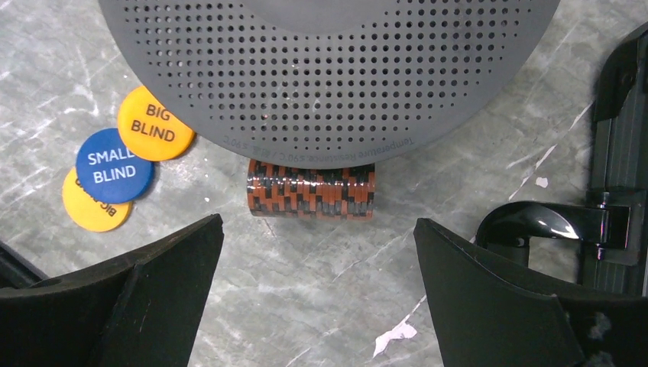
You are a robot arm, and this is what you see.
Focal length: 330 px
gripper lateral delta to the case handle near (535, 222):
Right 0.115m
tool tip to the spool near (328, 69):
0.067m
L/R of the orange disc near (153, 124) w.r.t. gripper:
Left
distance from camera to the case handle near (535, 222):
0.175m
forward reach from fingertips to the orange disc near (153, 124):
0.079m
